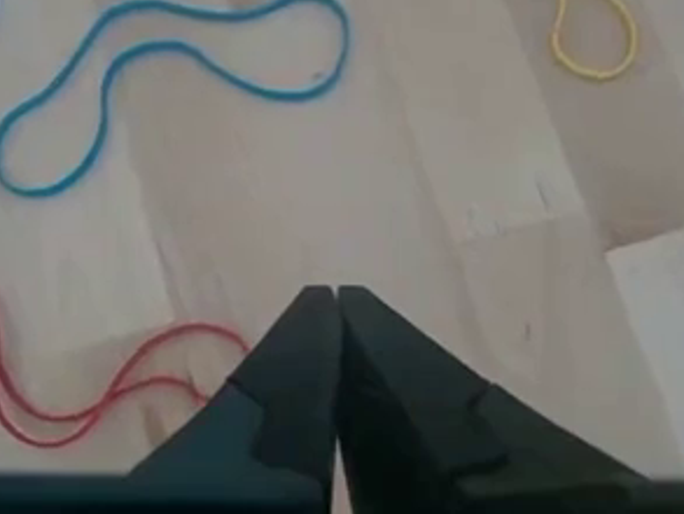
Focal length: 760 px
true distance the point at column 575, row 290 to the point at column 603, row 440: 0.047 metres
distance from the point at column 260, row 237 to the point at column 640, row 283: 0.124 metres
the point at column 283, row 356 to the point at column 652, row 435 straight line: 0.200 metres
the point at column 652, row 435 observed depth: 0.249 metres
the point at column 575, row 290 depth from viewpoint: 0.255 metres
